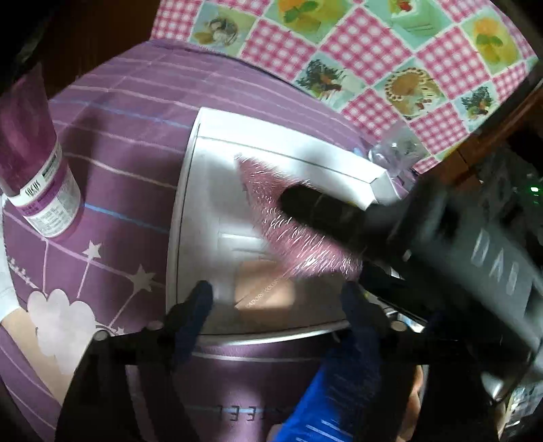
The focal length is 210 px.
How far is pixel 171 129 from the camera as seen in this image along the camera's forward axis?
189mm

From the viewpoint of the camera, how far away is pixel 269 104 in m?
0.290

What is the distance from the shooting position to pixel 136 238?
0.132 m

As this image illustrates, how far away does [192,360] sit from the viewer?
11.3 centimetres

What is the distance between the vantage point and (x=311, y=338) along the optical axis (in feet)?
0.511

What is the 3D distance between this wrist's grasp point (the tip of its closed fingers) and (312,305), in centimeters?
5.8

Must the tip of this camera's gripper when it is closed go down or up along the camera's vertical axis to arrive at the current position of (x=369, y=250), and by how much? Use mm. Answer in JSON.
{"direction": "up", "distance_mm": 27}

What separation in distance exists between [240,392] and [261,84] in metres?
0.426

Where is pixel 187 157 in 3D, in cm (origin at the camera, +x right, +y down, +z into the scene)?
(-6.6, -5.2, 13.8)

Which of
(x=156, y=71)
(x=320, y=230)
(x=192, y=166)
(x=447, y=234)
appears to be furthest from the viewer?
(x=156, y=71)

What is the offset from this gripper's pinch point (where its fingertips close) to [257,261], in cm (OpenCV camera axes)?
(-1.5, -0.8, 3.6)

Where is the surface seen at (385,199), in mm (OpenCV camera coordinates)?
(160, -42, 273)

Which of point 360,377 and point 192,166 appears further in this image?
point 192,166

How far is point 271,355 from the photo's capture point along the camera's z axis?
0.449ft

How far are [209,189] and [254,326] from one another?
120 millimetres

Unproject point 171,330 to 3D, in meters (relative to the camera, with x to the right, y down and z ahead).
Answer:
(-0.042, 0.041, 0.068)

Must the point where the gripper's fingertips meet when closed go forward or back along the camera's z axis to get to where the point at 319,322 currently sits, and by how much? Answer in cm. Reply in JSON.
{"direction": "forward", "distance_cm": 3.3}

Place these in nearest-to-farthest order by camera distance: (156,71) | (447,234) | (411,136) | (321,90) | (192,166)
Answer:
(447,234) → (192,166) → (156,71) → (411,136) → (321,90)

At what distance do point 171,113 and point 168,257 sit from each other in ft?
0.630

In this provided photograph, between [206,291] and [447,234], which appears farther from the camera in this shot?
[206,291]

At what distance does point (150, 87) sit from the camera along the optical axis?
0.204m

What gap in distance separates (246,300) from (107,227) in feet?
0.412

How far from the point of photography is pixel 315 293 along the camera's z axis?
17.4 centimetres

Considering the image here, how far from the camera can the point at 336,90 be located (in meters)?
0.342

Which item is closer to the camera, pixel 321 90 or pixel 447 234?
pixel 447 234

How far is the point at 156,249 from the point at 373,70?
0.426 m

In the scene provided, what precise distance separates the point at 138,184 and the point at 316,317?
0.193 m
